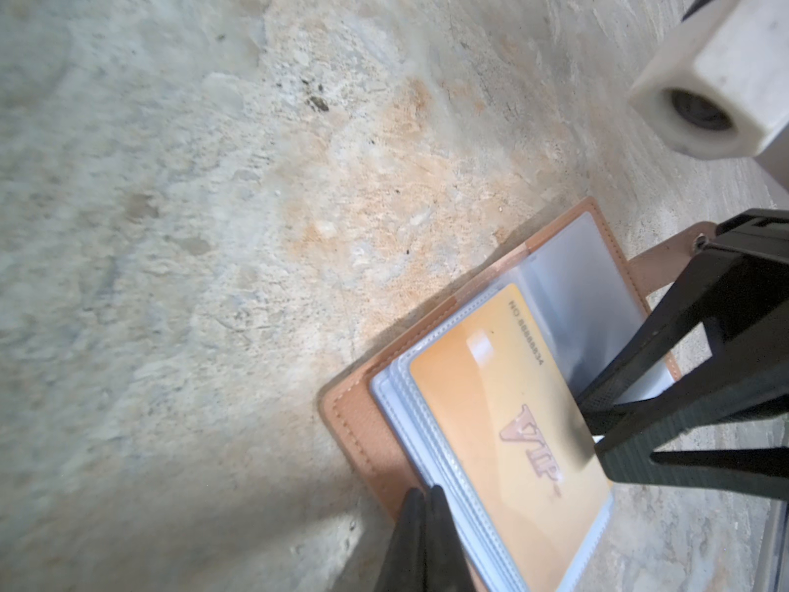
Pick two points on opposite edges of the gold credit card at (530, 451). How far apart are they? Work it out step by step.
Actual size ≈ 8.6 cm
Endpoints: (460, 323), (581, 544)
Size in pixels = sqrt((581 - 460)^2 + (544 - 323)^2) = 252 px
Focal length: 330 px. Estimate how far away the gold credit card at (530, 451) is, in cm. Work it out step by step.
Distance = focal length * actual size / size in pixels = 330 * 8.6 / 252 = 11.3 cm
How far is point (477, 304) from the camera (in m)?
0.113
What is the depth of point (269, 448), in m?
0.084
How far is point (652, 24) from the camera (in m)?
0.315
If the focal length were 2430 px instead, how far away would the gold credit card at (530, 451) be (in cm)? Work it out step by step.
Distance = focal length * actual size / size in pixels = 2430 * 8.6 / 252 = 82.9 cm
